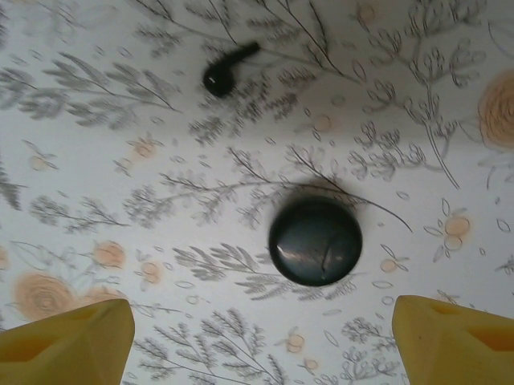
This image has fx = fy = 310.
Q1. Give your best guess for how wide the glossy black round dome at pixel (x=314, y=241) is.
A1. The glossy black round dome at pixel (x=314, y=241): about 4.7 cm.

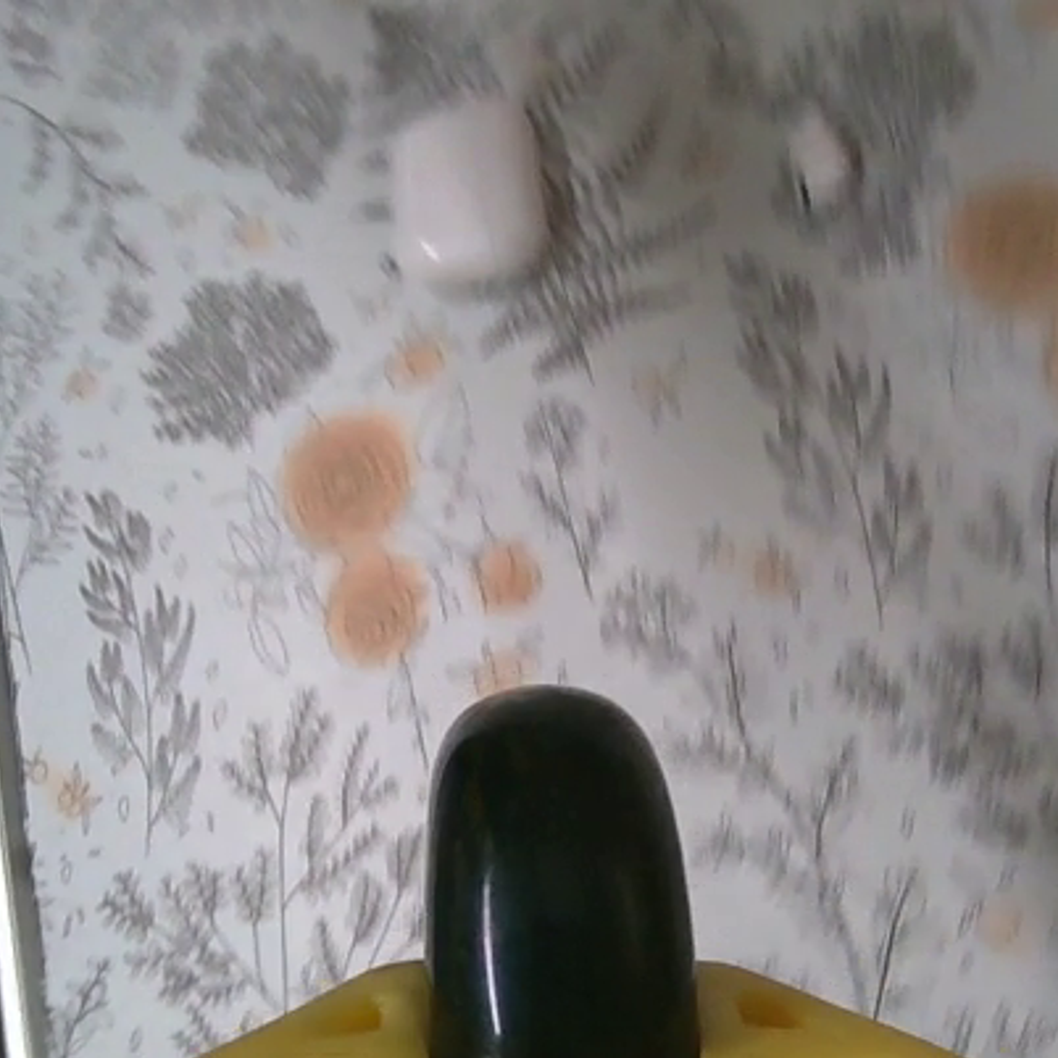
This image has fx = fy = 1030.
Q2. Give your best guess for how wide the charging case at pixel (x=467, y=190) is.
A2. The charging case at pixel (x=467, y=190): about 4.4 cm.

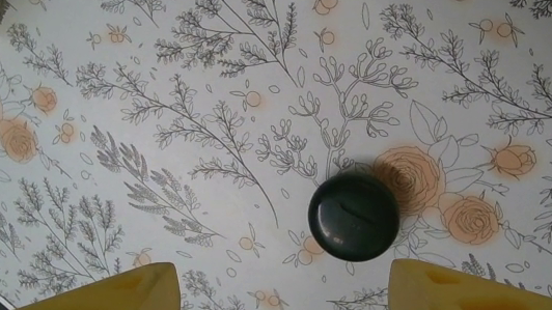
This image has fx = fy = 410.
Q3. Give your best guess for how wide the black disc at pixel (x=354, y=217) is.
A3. The black disc at pixel (x=354, y=217): about 4.8 cm.

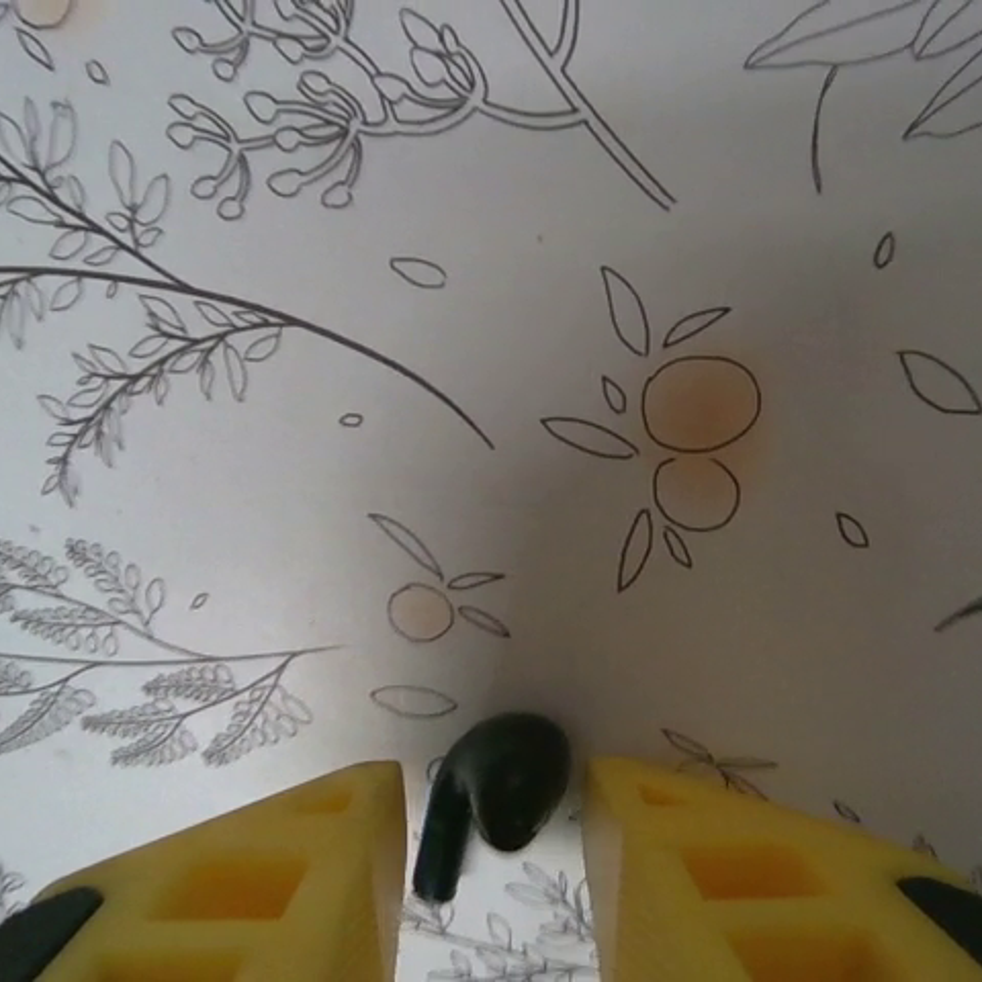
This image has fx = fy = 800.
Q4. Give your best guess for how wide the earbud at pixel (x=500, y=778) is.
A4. The earbud at pixel (x=500, y=778): about 1.5 cm.

